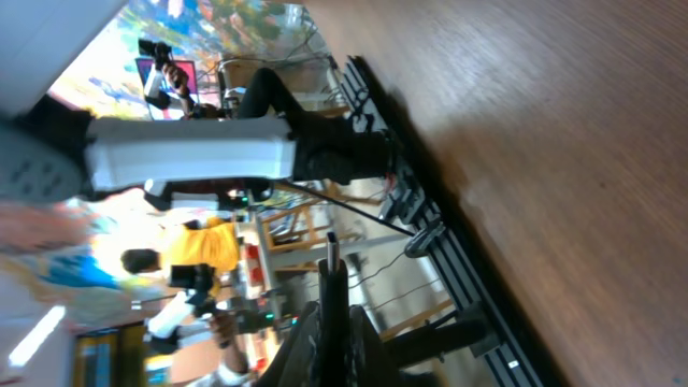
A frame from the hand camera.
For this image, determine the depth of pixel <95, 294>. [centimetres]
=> 358.7 cm
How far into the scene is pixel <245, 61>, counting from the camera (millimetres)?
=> 2481 mm
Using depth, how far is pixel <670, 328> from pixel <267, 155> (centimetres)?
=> 36.2 cm
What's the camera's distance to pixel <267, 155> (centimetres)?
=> 38.8 cm
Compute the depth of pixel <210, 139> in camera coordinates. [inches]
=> 14.2 in
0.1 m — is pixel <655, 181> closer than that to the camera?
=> no
